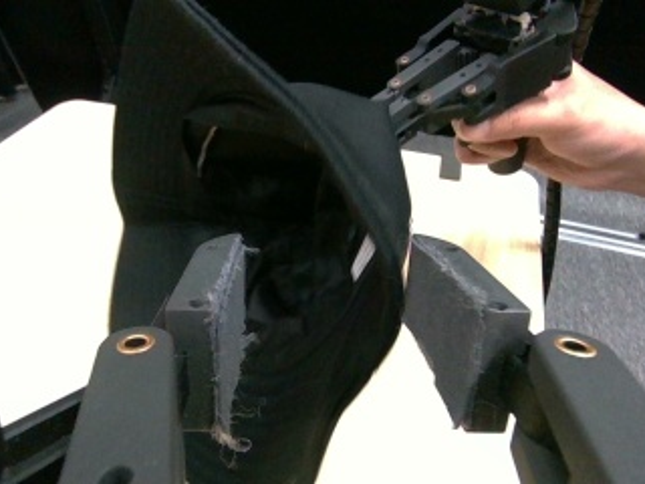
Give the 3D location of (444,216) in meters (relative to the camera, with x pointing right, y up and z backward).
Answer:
(0.112, 0.023, -0.415)

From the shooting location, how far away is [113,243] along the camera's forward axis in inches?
14.91

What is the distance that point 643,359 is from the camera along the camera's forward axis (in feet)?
3.62

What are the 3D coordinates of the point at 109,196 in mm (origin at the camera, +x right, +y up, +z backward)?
(-216, 46, -425)

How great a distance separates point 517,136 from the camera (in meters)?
0.26

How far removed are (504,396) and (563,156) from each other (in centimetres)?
24.9

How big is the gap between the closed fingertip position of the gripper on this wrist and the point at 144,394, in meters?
0.06

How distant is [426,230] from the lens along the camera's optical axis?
1.318 ft

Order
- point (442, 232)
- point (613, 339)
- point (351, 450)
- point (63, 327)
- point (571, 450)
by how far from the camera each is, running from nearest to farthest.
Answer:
1. point (571, 450)
2. point (351, 450)
3. point (63, 327)
4. point (442, 232)
5. point (613, 339)

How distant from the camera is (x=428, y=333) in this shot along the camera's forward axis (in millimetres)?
95

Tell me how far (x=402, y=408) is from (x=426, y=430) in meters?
0.02

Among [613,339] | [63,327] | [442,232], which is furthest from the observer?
[613,339]

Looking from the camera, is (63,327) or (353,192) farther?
(63,327)

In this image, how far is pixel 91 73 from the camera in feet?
3.79

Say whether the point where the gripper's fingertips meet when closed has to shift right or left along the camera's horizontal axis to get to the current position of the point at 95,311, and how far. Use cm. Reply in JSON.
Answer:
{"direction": "left", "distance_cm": 17.8}

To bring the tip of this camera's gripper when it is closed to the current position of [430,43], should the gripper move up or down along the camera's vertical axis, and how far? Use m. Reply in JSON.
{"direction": "up", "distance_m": 0.130}

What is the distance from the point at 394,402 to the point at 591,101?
0.21 meters

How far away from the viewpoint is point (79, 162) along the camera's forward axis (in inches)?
18.47

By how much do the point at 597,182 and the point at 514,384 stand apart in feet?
0.90

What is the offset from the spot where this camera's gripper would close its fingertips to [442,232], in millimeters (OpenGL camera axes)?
(105, 15, -288)

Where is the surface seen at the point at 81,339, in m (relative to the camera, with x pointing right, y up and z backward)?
(-0.178, -0.072, -0.307)

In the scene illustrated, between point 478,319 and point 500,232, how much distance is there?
353 millimetres

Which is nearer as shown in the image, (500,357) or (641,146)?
(500,357)

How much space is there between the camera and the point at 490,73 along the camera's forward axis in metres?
0.24

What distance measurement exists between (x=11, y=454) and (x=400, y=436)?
248 millimetres

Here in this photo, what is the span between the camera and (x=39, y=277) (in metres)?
0.35

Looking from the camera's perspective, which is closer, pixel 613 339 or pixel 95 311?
pixel 95 311
